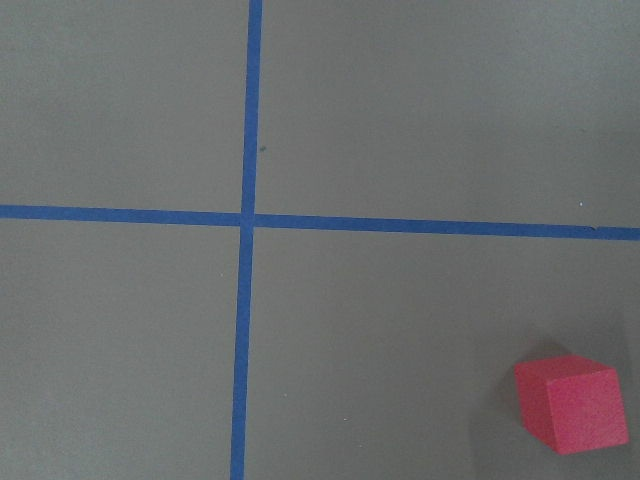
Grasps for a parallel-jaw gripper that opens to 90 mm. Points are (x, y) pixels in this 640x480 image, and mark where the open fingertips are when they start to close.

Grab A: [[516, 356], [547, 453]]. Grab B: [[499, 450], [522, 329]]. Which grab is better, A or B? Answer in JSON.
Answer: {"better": "A", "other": "slips"}

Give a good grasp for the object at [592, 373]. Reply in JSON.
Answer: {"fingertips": [[555, 341], [566, 455]]}

